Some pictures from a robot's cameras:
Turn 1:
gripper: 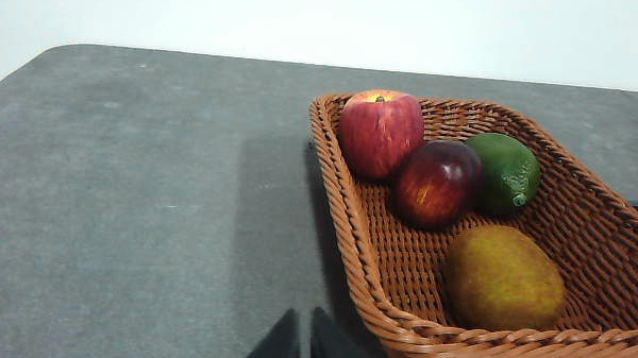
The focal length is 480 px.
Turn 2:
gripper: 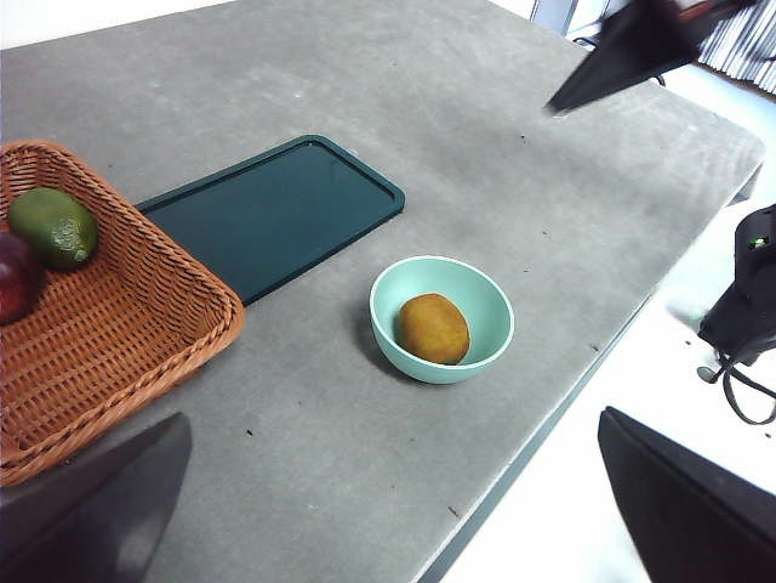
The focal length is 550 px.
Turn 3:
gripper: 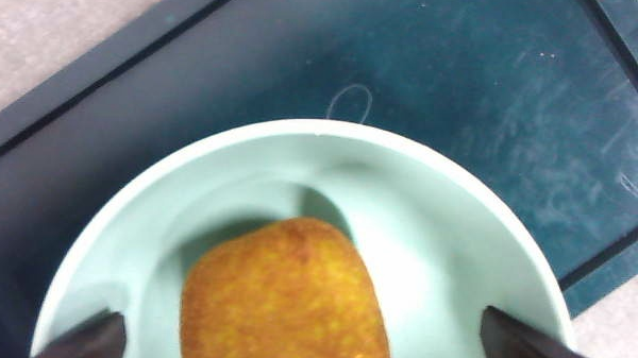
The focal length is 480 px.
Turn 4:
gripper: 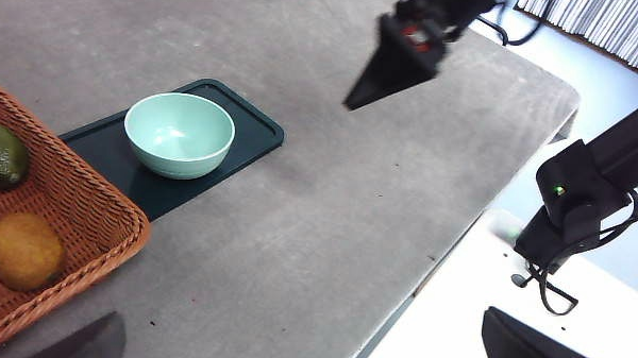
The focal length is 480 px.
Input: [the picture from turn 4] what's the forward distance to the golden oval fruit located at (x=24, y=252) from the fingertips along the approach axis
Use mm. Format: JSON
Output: {"value_mm": 264}
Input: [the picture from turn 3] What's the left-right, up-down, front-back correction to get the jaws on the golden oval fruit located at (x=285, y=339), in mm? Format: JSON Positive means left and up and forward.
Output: {"left_mm": 6, "up_mm": -1, "forward_mm": -5}
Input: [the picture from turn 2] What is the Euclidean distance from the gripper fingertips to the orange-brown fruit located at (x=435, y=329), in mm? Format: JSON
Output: {"value_mm": 326}
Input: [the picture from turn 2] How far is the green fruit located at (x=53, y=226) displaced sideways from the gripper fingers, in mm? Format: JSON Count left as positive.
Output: {"left_mm": 271}
